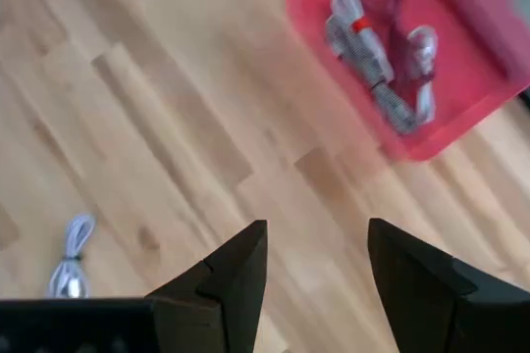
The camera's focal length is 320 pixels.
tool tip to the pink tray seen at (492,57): 0.405 m
